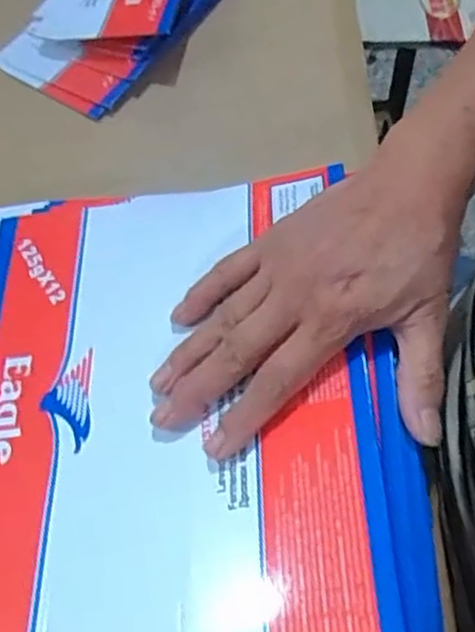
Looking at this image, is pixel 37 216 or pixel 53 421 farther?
pixel 37 216

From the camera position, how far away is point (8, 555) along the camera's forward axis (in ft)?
1.039

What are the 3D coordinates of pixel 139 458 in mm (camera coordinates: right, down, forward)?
(-44, 64, 323)

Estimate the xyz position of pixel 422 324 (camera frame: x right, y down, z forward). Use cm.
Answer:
(8.2, 0.3, 29.1)

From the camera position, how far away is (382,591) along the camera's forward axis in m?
0.264

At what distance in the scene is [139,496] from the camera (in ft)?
1.039

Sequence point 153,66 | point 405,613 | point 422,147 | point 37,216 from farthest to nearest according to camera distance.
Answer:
1. point 153,66
2. point 37,216
3. point 422,147
4. point 405,613

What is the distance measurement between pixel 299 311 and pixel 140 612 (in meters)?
0.141

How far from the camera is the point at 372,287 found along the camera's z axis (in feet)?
0.944

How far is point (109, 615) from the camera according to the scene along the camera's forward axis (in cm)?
29.8

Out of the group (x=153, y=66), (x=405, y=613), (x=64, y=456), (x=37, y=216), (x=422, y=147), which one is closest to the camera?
(x=405, y=613)

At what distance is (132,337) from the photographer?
0.354 metres

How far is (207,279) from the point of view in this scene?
332mm

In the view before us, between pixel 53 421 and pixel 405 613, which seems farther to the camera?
pixel 53 421

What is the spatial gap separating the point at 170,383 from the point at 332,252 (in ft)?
0.325

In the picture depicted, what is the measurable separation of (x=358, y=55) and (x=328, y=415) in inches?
13.20

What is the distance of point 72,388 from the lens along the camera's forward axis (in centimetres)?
34.7

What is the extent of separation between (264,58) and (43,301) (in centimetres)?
26.3

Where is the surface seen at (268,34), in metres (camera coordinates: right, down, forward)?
(0.024, -0.224, 0.505)

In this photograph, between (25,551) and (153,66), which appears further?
(153,66)

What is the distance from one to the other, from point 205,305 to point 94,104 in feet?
0.706

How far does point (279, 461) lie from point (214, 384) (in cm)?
4.6

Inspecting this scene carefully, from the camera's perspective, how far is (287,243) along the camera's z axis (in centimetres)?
31.7
